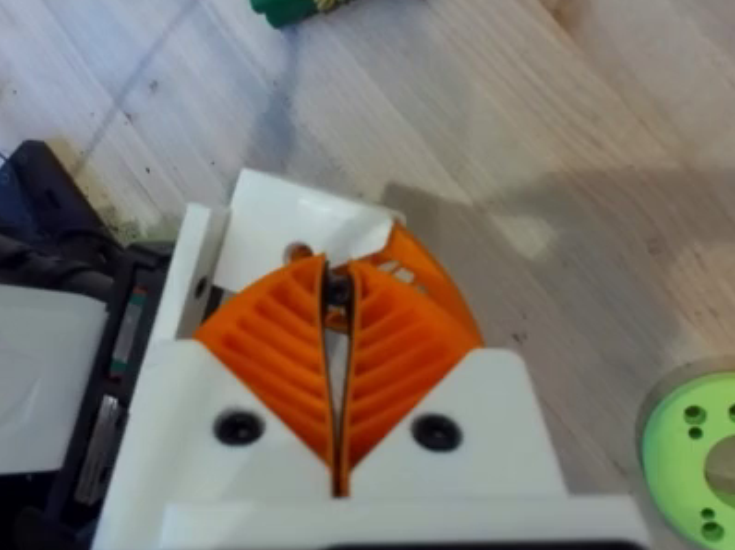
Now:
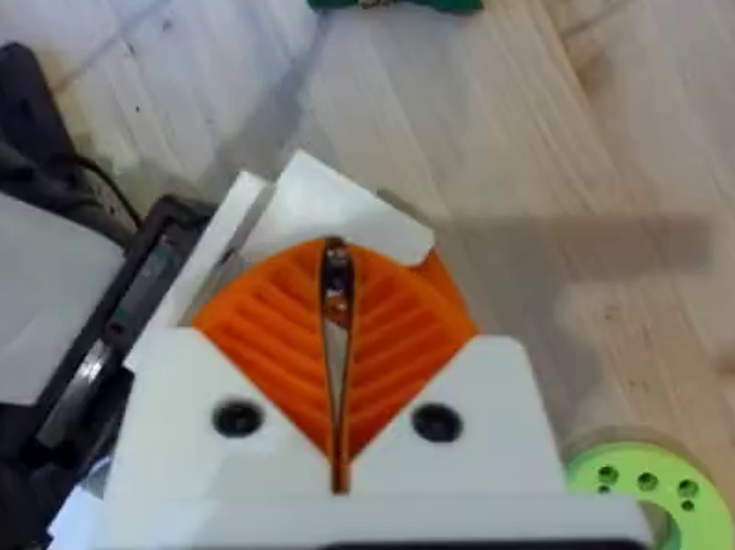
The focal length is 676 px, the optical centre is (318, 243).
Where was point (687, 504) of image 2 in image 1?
out of view
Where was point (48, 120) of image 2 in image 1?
[73, 202]
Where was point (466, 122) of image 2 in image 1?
[453, 94]
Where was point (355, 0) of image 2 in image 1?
[315, 9]
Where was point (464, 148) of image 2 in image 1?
[458, 120]
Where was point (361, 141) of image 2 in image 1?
[357, 141]
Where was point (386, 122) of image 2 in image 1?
[376, 116]
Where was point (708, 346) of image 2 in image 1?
out of view
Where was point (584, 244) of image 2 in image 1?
[606, 182]
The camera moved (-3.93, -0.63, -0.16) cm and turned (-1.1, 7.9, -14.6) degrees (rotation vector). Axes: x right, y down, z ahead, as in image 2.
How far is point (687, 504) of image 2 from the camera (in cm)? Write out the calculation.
Match in image 1: out of view, so can't triangulate
Estimated depth ≈ 33.7 cm
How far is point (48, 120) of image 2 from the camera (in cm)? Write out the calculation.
Match in image 1: (73, 202)
Lens distortion: small
Corrected for the turn = (73, 202) rotated by (1.1, -7.9, 14.6) degrees = (-17, 110)
Disparity in x = -17 − 48 = -65 px
Pixels from centre = -17 − 318 = -335 px
Depth = (focal length × move right − pixels from centre × move ahead) ÷ disparity = (676 × (-3.93) − (-335) × (-0.16)) ÷ (-65) = (-2656.68 − 53.6) ÷ (-65) = -2710.28 ÷ (-65) = 41.7 cm
